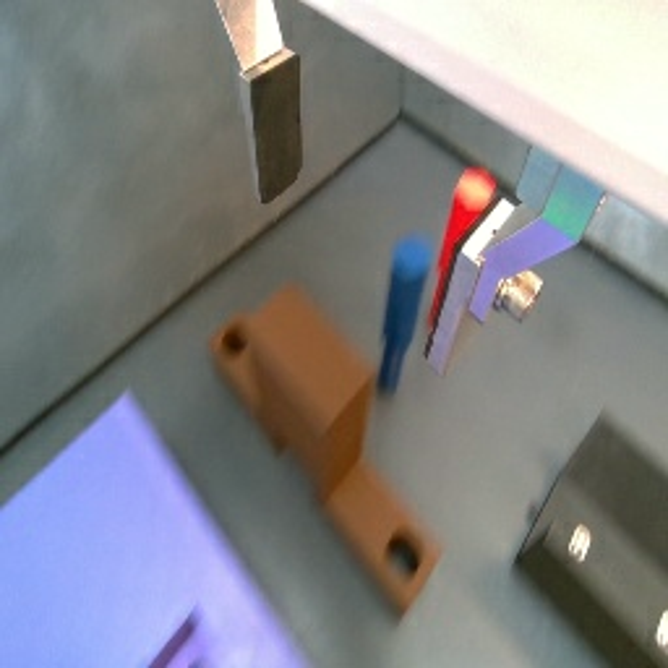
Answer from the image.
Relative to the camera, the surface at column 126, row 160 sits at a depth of 30 centimeters.
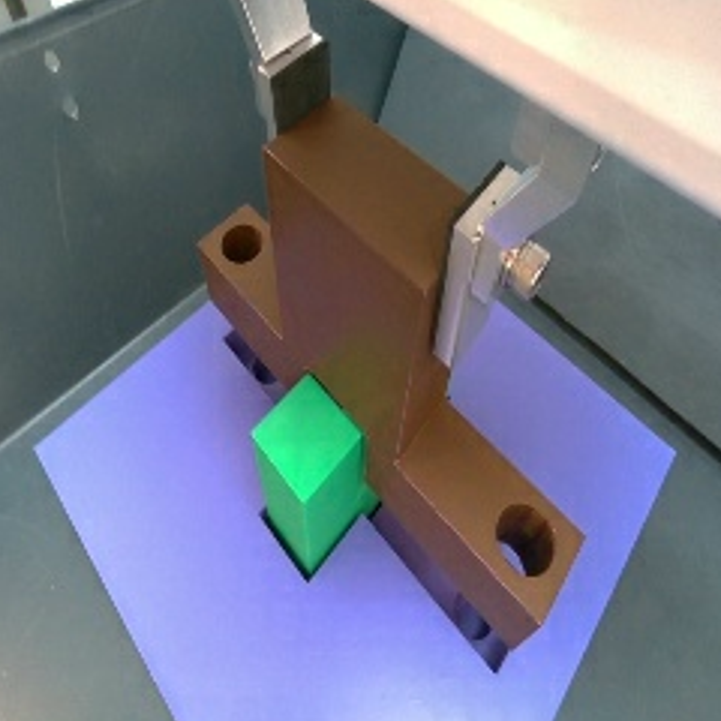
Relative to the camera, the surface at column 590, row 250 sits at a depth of 33 centimeters.
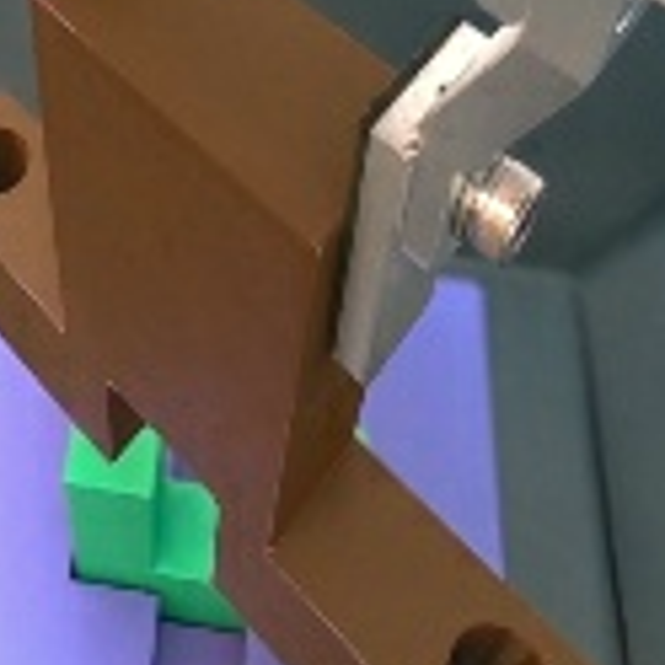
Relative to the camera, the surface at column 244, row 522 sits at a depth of 17 centimeters.
